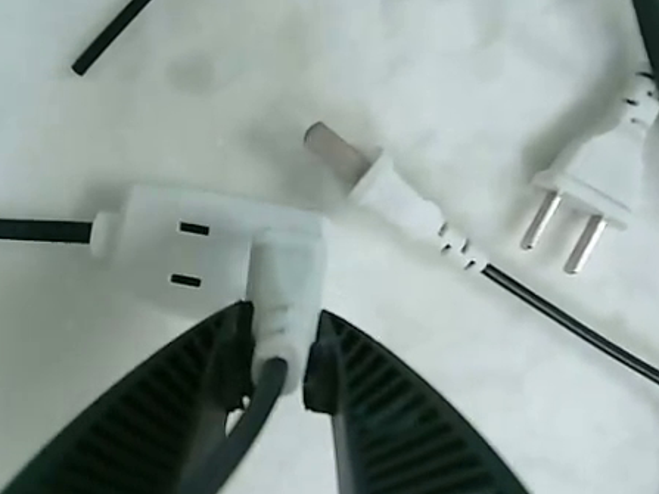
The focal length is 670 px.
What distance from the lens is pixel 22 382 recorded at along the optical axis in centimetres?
16.6

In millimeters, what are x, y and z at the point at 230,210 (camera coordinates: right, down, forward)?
(-24, -9, 162)

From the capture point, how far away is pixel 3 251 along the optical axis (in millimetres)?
165

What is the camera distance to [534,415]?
17.6cm

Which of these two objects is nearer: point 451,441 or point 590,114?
point 451,441

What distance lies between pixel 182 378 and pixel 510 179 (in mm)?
103

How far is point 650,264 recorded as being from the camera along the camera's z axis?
176 mm

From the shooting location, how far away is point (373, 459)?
9.3 cm

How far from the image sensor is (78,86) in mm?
165

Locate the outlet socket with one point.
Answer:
[159, 255]

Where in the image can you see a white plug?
(286, 264)

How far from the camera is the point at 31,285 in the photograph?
16.5 centimetres

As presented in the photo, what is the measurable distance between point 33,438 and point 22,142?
2.94 inches

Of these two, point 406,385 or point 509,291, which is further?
point 509,291

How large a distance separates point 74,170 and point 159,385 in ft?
0.268

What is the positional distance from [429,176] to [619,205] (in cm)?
4.5

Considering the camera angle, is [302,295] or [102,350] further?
[102,350]

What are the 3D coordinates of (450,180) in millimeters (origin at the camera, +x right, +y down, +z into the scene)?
(31, -17, 172)

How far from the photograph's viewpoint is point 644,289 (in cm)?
17.6
